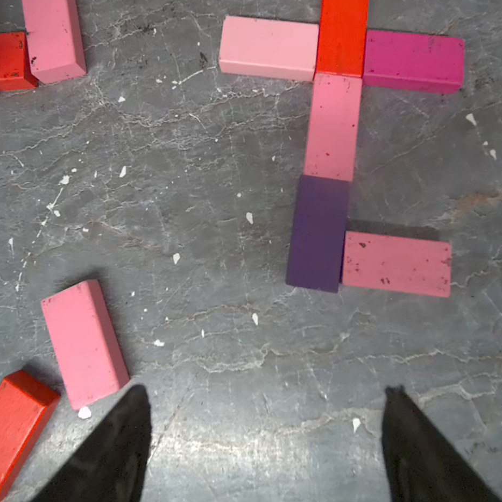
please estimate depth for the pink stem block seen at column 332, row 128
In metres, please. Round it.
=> 0.22 m
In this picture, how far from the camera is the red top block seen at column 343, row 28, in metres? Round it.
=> 0.22 m
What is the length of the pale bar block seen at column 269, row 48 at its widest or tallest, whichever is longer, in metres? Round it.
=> 0.06 m
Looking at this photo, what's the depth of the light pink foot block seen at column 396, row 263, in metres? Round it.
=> 0.20 m
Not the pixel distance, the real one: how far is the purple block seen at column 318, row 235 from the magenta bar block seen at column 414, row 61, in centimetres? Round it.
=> 12 cm
